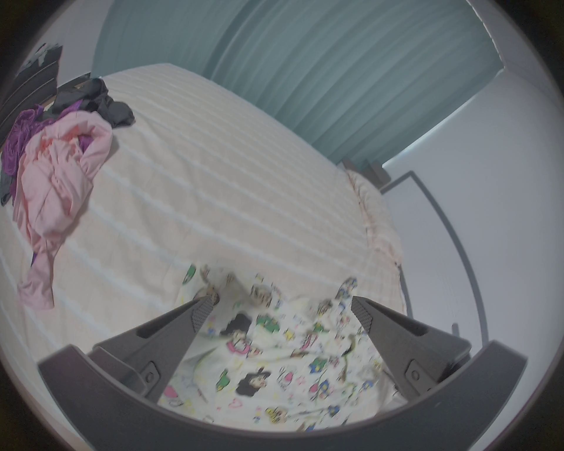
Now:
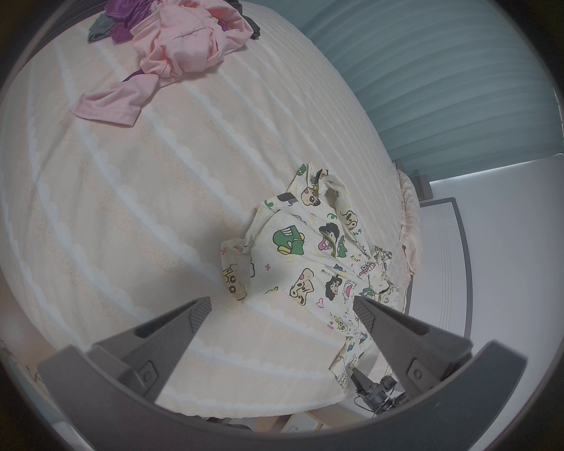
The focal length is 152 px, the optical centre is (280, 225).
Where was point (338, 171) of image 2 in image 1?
[250, 237]
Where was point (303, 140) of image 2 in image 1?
[190, 234]
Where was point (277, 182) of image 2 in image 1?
[167, 305]
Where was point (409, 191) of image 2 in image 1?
[363, 188]
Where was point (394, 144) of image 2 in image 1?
[333, 145]
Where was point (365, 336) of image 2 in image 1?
[351, 377]
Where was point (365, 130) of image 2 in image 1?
[291, 153]
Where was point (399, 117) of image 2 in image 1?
[327, 118]
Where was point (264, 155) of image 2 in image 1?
[147, 284]
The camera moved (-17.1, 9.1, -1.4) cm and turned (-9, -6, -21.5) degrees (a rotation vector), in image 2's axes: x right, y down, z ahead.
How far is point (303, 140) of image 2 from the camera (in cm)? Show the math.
Match in image 1: (190, 234)
Lens distortion: too large to triangulate
Depth: about 28.2 cm
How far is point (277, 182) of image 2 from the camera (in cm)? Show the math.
Match in image 1: (167, 305)
Lens distortion: too large to triangulate
Depth: about 22.5 cm
